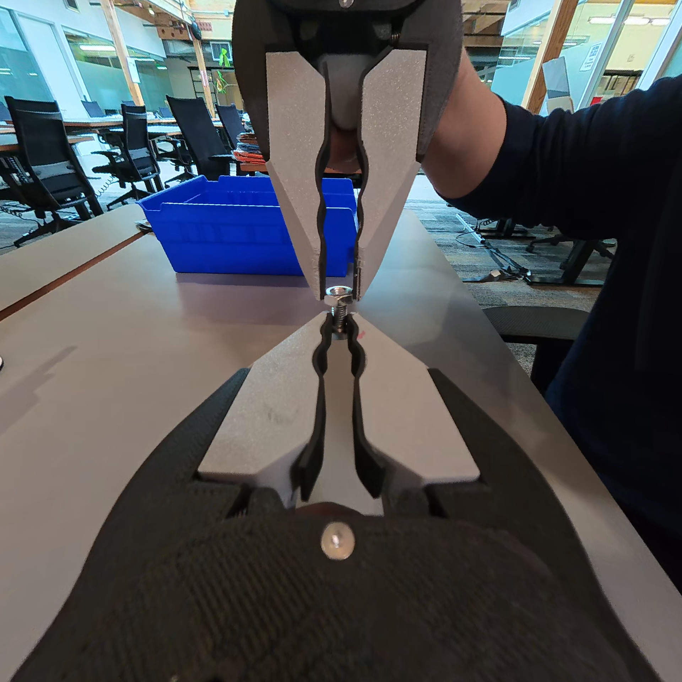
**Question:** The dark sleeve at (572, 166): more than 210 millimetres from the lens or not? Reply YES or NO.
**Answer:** YES

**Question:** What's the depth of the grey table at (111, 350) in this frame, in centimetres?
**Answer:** around 29.6 centimetres

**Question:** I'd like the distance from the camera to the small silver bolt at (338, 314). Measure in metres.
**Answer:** around 0.137 metres

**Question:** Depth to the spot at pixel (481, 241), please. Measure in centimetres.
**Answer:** around 267.8 centimetres

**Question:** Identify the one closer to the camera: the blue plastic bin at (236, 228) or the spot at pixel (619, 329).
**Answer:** the spot at pixel (619, 329)

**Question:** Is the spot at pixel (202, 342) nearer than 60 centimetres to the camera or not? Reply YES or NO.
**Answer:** YES

